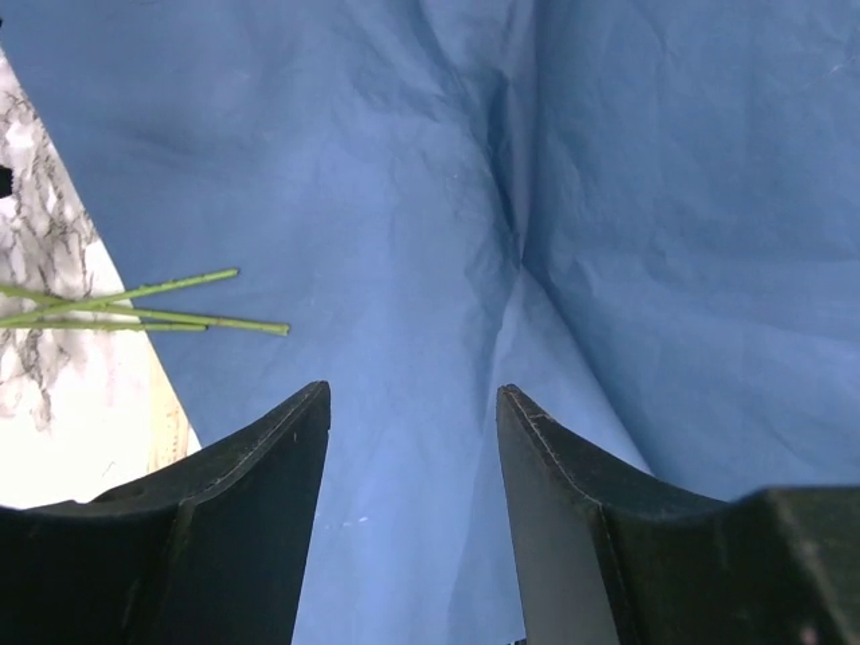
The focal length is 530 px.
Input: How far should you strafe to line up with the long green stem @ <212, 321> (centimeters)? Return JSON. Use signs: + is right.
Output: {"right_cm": -14.4}
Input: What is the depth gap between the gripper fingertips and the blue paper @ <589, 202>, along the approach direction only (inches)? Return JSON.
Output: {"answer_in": 8.5}
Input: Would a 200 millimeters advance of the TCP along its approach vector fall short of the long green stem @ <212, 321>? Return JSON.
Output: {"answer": false}
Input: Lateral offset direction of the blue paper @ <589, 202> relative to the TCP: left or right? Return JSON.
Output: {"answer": "right"}
